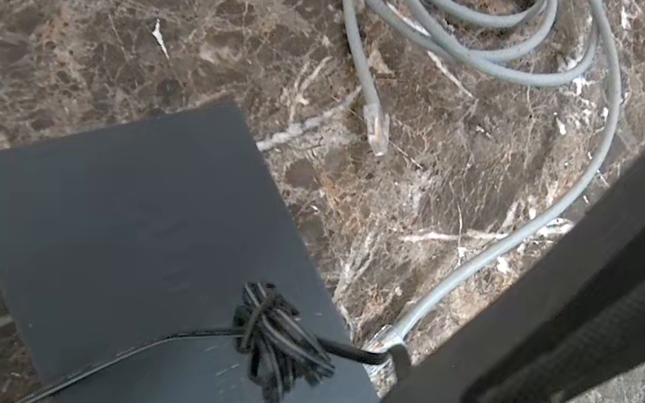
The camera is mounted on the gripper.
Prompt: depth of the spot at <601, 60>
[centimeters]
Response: roughly 39.2 centimeters

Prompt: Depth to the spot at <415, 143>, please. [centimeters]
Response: roughly 30.6 centimeters

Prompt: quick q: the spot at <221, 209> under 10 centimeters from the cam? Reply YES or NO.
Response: NO

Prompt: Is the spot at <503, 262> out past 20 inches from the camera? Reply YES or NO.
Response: NO

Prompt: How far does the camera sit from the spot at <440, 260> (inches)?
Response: roughly 11.0 inches

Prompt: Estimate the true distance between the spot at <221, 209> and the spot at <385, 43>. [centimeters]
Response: roughly 15.2 centimeters

